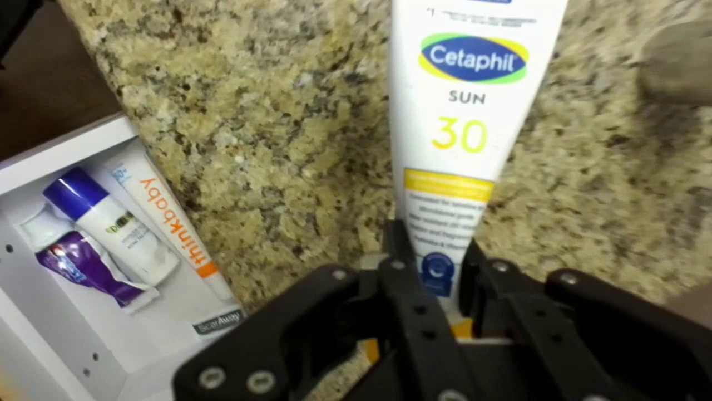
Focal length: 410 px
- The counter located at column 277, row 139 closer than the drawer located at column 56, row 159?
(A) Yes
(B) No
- A
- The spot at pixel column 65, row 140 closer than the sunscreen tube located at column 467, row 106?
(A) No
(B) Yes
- A
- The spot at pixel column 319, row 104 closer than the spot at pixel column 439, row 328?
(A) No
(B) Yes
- A
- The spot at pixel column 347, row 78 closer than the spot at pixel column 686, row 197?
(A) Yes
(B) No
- A
